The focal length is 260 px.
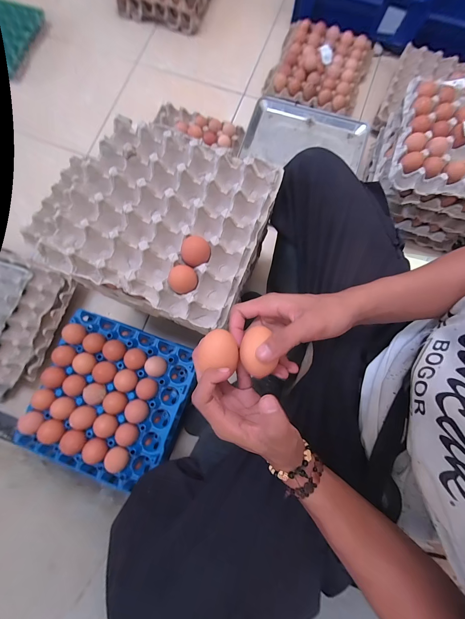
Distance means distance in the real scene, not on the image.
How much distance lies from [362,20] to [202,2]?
1.821ft

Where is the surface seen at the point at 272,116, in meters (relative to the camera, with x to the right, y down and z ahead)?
(0.115, -0.553, 0.729)

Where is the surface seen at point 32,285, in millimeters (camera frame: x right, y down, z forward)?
(-511, -62, 653)

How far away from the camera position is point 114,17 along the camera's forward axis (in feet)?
3.03

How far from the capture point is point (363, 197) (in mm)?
451

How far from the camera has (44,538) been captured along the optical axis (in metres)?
0.39

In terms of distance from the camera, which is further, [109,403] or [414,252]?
[414,252]

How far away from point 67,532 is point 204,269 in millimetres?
476

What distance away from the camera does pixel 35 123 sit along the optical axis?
850mm

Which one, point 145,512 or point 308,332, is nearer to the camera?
point 308,332

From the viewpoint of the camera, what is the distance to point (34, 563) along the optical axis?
34.4 cm

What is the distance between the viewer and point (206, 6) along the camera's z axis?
0.91 meters

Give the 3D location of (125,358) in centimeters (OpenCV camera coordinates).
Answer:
(-20.7, 9.6, 49.6)

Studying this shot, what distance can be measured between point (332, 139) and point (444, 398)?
0.75 metres

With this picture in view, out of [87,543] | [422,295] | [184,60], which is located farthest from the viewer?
[184,60]

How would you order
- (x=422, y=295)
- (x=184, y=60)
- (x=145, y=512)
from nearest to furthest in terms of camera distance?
(x=422, y=295) → (x=145, y=512) → (x=184, y=60)

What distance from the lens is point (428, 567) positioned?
252 millimetres

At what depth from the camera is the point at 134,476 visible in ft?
1.60

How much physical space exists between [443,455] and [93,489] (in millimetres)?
622

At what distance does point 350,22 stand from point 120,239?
1.08 m

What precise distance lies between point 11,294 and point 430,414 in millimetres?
839

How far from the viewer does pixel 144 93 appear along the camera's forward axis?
0.89 m

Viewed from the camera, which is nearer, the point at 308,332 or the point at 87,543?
the point at 308,332
